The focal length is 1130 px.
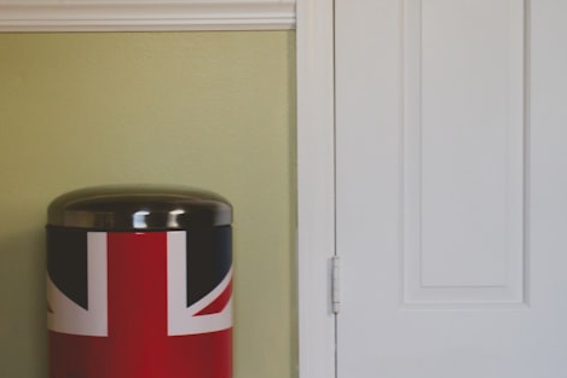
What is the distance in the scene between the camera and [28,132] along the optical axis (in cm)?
251

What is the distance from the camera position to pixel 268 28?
2515 mm

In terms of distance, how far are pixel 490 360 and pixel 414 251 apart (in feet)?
0.99

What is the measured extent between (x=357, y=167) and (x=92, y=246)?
2.12 ft

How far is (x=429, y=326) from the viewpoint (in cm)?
252

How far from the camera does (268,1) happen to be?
8.21 feet

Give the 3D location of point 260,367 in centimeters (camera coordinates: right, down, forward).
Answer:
(-5, 41, 254)

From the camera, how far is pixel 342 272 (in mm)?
2521

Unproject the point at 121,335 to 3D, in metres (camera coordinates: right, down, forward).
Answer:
(-0.31, 0.28, 2.19)

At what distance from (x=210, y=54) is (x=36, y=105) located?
1.32 ft

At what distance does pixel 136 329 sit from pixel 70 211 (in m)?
0.27

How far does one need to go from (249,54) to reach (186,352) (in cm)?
70

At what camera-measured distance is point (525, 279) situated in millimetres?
2527

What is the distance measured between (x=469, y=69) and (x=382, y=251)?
0.45m

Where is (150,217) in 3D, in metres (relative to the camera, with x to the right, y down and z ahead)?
(-0.26, 0.06, 2.18)

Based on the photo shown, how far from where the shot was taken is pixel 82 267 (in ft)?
7.24

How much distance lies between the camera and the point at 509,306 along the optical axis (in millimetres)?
2526

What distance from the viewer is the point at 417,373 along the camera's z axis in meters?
2.52
